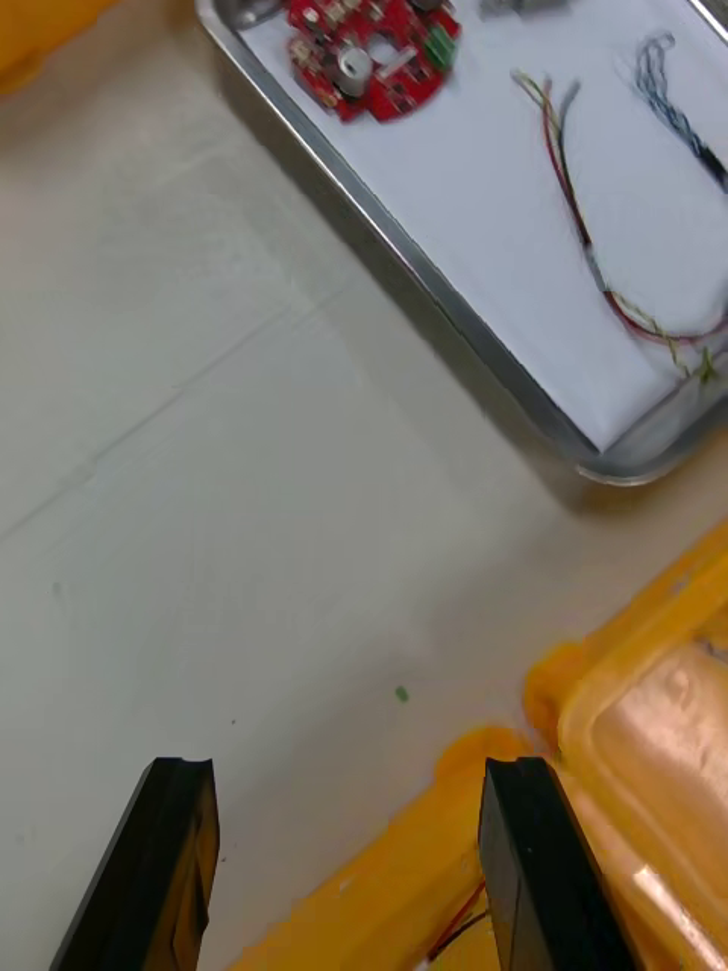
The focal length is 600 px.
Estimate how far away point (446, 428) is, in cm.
31.3
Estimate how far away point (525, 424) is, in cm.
31.5
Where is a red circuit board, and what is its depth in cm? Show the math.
Location: (322, 32)
Edge pixels: (291, 60), (436, 60)
Size in pixels = 436 - 291 = 145 px
Physical size ~ 7.8 cm
Depth = focal length * physical size / size in pixels = 600 * 7.8 / 145 = 32.3 cm
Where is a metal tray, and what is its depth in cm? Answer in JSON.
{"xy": [674, 430], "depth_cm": 31.4}
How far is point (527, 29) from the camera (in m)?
0.332
